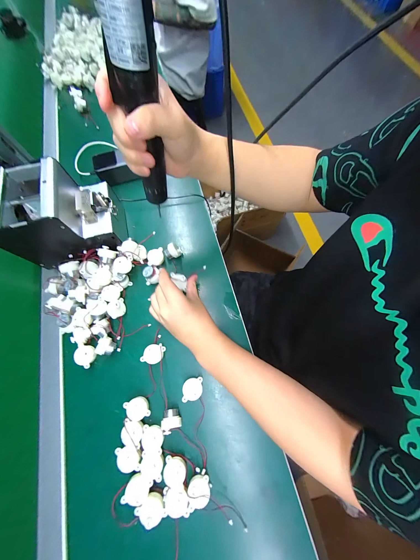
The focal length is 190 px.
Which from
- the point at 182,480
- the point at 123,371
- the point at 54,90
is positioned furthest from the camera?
the point at 54,90

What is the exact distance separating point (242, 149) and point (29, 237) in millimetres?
371

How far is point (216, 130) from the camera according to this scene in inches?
46.81

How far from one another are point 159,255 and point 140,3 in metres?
0.31

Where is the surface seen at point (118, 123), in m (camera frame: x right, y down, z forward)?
(-0.095, -0.163, 0.201)

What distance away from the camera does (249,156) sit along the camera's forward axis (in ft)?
0.97

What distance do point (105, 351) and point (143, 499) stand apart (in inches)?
8.63

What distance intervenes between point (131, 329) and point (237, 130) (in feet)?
6.89

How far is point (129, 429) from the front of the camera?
299mm

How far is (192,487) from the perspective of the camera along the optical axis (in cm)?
27.9

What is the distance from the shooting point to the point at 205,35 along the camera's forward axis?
73.7 cm

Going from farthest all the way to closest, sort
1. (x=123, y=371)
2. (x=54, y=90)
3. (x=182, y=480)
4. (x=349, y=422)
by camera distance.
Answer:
(x=54, y=90), (x=123, y=371), (x=182, y=480), (x=349, y=422)

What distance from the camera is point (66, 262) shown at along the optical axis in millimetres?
362

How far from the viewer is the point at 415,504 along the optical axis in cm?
17.2

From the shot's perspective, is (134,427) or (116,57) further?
(134,427)

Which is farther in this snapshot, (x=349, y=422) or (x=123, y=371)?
(x=123, y=371)

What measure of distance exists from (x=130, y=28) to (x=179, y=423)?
44.2 centimetres

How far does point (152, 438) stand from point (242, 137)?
2295 millimetres

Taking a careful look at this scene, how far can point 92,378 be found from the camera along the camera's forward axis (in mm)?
347

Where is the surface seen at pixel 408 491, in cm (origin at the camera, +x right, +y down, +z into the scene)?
(18.3, 19.5, 17.8)

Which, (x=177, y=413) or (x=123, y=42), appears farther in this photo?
(x=177, y=413)

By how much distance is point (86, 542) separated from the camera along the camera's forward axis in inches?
11.66

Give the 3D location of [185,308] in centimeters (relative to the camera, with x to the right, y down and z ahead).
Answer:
(-3.9, 4.4, 30.4)
